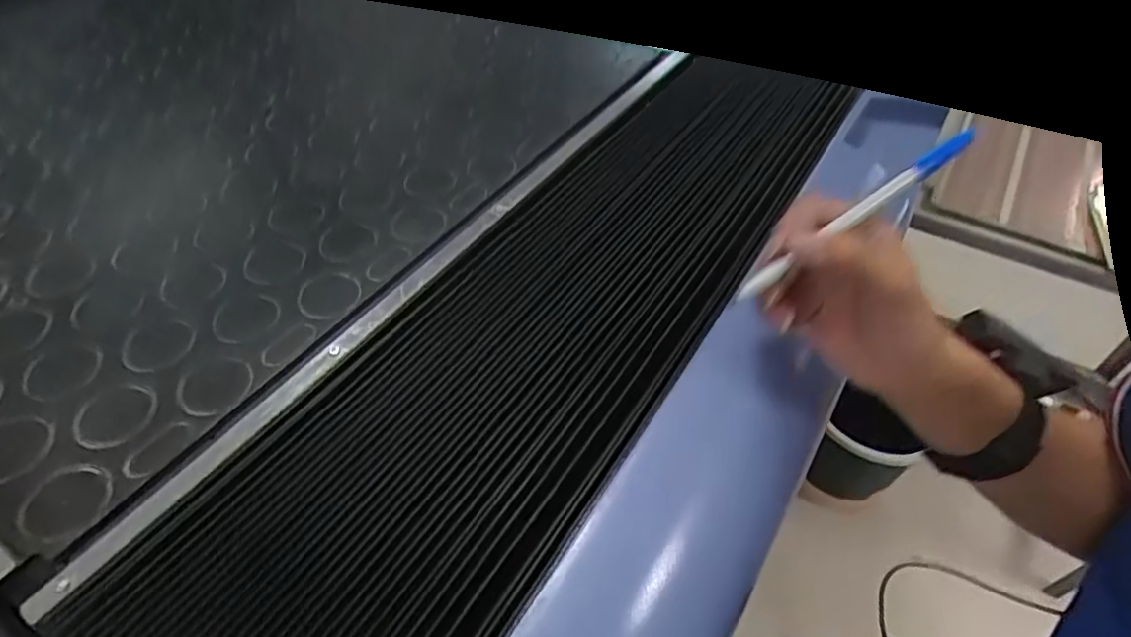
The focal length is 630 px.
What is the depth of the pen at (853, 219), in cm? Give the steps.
Edges: (735, 298), (974, 132)
Real size across the view ≈ 15.8 cm
Apparent size = √((974 − 735)² + (298 − 132)²) = 291 px
Depth = focal length × real size ÷ apparent size = 630 × 15.8 ÷ 291 = 34.2 cm
